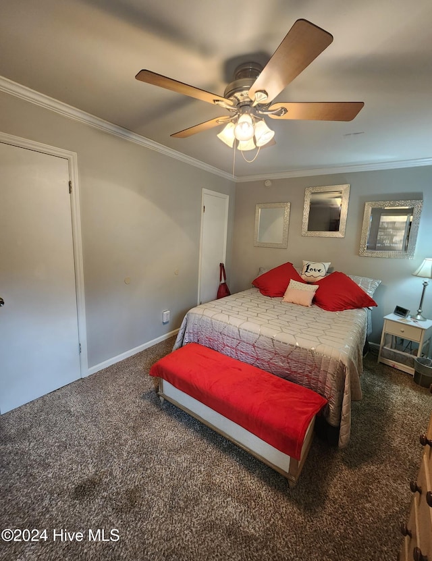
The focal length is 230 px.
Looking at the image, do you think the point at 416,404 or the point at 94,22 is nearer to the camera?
the point at 94,22

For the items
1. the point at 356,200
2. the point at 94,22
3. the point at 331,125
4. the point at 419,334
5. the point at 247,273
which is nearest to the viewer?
the point at 94,22

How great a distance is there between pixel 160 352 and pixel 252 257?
2.25 metres

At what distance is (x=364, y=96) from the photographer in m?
1.64

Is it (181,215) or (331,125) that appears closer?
(331,125)

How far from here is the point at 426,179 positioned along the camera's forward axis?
9.19 feet

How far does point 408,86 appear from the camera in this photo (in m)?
1.51

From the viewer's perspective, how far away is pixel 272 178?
3818mm

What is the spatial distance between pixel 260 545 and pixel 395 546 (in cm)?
68

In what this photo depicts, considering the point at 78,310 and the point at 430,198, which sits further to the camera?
the point at 430,198

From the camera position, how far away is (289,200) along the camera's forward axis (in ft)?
12.2

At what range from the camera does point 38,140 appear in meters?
1.85

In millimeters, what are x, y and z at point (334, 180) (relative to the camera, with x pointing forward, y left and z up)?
(3336, -1689, 1424)

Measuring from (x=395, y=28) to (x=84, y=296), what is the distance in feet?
9.17

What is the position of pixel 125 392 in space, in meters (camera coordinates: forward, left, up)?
(2.22, 0.86, -1.06)

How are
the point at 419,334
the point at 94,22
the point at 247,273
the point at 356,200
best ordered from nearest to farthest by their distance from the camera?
the point at 94,22 < the point at 419,334 < the point at 356,200 < the point at 247,273

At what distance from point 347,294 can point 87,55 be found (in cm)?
307

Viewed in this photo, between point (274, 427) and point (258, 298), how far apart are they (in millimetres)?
1838

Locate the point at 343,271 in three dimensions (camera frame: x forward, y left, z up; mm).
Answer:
(3396, -1857, 137)

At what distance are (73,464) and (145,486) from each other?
52cm

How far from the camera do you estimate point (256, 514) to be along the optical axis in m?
1.29

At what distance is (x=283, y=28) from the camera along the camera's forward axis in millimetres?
1146

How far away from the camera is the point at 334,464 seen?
159 cm
